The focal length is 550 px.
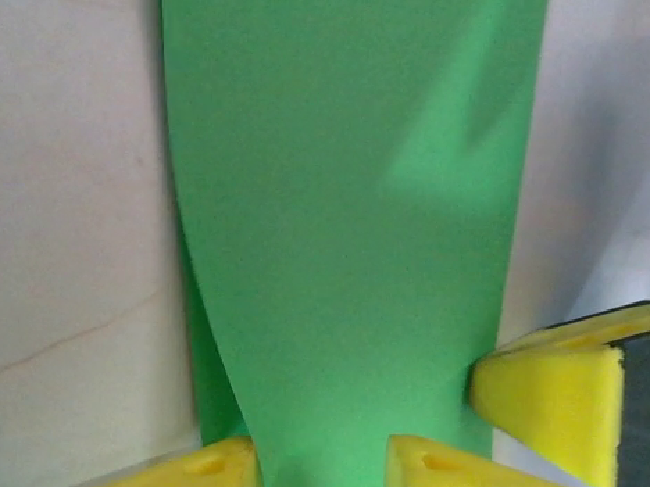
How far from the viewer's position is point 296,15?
0.09 metres

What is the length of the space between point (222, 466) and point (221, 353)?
0.02 metres

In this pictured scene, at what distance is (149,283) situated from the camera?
8.3 cm

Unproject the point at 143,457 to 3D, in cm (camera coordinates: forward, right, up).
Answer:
(8.6, -2.9, -3.5)

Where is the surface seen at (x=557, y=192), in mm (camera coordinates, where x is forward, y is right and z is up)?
(172, 73, 16)

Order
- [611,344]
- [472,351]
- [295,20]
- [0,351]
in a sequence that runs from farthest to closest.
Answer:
1. [472,351]
2. [611,344]
3. [295,20]
4. [0,351]

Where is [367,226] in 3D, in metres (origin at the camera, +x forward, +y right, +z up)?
(0.113, 0.009, 0.003)

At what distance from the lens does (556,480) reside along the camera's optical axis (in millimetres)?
210

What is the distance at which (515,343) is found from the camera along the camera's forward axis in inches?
6.26

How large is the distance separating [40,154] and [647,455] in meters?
0.14

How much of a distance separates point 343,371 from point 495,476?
4.7 cm

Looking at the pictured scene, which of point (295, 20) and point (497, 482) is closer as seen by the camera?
point (497, 482)

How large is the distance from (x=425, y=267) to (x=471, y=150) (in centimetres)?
3.2

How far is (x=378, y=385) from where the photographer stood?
0.12m

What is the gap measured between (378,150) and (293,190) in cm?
2.3

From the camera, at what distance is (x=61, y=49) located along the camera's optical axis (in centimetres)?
7.0

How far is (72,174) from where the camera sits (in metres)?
0.07

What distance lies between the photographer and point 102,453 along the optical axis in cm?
8.1

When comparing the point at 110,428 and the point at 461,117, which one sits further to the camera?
the point at 461,117

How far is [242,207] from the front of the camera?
9.2 cm

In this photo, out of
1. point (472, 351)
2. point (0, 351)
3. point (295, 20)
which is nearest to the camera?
point (0, 351)

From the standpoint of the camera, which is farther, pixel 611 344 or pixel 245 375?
pixel 611 344

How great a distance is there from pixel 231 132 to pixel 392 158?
0.04 meters
